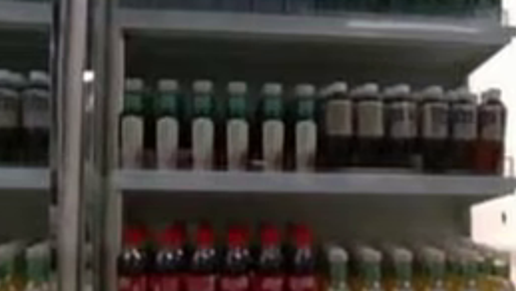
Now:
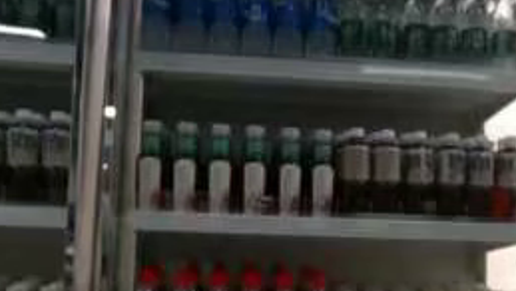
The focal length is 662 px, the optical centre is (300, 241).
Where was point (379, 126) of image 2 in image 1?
[362, 80]
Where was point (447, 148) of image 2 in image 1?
[430, 101]
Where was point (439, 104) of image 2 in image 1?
[421, 57]
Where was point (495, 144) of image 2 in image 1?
[478, 97]
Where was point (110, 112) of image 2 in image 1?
[90, 71]
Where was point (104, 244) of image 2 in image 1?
[89, 205]
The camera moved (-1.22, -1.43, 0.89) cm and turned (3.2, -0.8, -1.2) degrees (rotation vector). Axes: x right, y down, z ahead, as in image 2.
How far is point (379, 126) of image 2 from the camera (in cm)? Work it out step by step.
Match in image 1: (362, 80)
Lens distortion: small
Without the rotation = (362, 80) rotated by (-3.2, 0.8, 1.2) degrees = (373, 120)
Shift in x = 373 - 379 = -6 px, too small to triangulate
Depth ≈ 172.7 cm
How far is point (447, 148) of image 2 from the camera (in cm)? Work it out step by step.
Match in image 1: (430, 101)
Lens distortion: small
Without the rotation = (430, 101) rotated by (-3.2, 0.8, 1.2) degrees = (441, 142)
Shift in x = 441 - 447 = -6 px, too small to triangulate
Depth ≈ 143.7 cm
